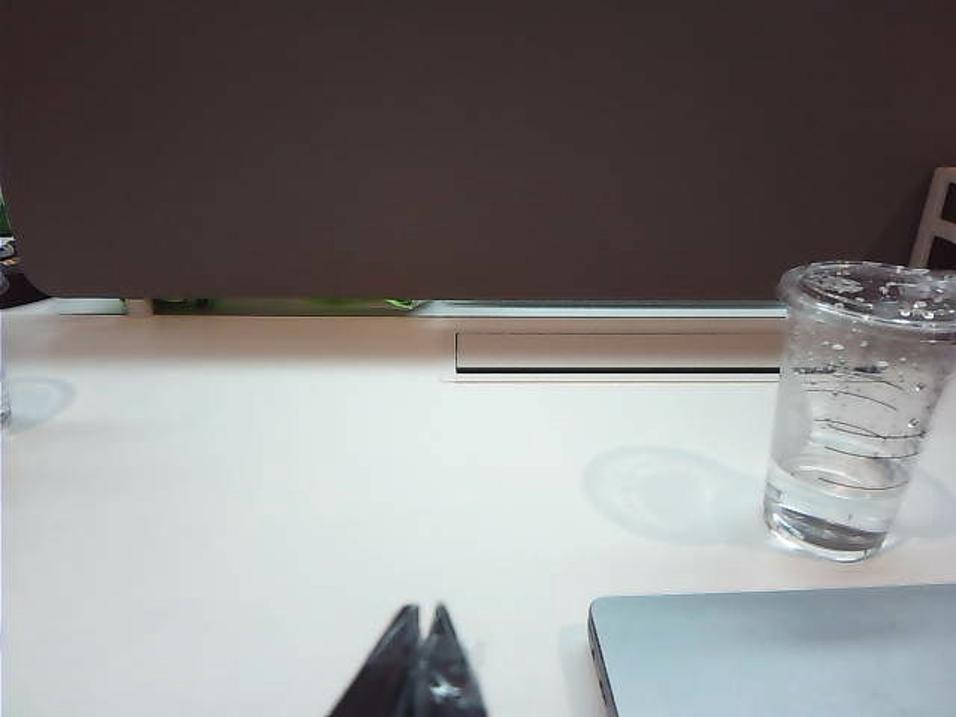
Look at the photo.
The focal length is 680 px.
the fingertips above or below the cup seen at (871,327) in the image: Below
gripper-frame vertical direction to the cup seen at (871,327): Down
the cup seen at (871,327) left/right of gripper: Right
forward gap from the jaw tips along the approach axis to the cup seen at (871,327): 8.5 in
